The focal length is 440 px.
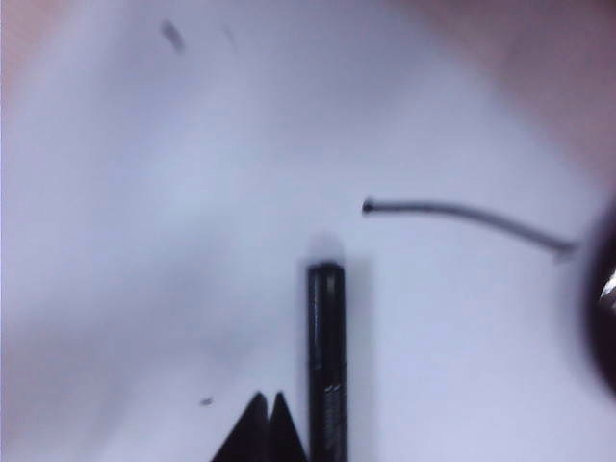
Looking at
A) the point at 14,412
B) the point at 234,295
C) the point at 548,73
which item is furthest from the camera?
the point at 14,412

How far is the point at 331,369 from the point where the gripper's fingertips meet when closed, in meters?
0.09

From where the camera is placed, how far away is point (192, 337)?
19.2 centimetres

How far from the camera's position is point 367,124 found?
169 mm

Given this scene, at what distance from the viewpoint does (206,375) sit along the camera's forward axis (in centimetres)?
19.4

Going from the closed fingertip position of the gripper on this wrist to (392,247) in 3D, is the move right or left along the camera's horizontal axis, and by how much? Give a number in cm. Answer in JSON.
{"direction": "right", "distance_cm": 4.1}

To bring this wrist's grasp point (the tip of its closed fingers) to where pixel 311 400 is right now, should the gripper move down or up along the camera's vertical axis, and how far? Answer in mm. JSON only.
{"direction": "down", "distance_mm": 35}

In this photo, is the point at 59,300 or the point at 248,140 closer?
the point at 248,140

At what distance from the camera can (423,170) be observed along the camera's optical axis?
170 mm

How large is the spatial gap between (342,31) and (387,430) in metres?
0.16

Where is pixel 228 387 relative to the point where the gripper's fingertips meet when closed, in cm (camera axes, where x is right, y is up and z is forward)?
(-2.9, -3.3, 9.8)

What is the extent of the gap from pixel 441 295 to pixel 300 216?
0.07 m

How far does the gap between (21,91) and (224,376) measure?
148mm

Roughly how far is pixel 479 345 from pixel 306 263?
3.06 inches

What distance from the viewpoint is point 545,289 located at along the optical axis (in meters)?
0.17

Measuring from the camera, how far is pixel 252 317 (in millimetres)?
188

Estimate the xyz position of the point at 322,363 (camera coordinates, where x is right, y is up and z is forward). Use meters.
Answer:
(0.004, -0.055, 0.179)

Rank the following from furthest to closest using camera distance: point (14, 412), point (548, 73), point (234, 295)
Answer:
point (14, 412) > point (234, 295) > point (548, 73)

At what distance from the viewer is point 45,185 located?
0.19 m

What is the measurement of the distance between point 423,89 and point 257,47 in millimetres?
65

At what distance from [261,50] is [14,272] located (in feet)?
0.48

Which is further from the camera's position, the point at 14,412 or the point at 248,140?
the point at 14,412

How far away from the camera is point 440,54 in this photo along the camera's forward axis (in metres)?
0.16

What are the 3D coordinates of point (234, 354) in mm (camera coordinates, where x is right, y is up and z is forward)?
(-35, -55, 191)

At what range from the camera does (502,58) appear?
0.16 metres

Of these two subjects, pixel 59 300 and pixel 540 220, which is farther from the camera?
pixel 59 300

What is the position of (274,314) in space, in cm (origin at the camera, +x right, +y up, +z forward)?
(-1.7, -3.6, 18.6)
